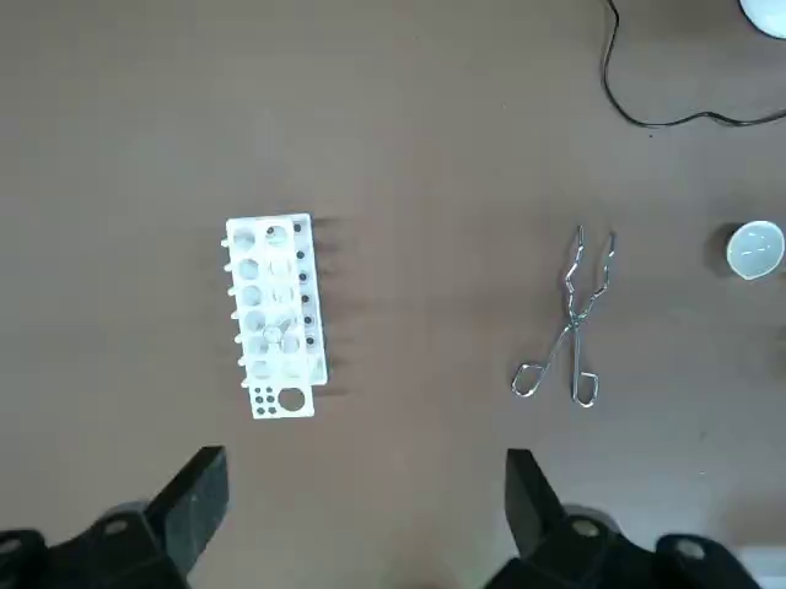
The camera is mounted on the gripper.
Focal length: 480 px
Question: fingers to the white test tube rack @ (275, 315) how far
In m, please.
Answer: 0.378

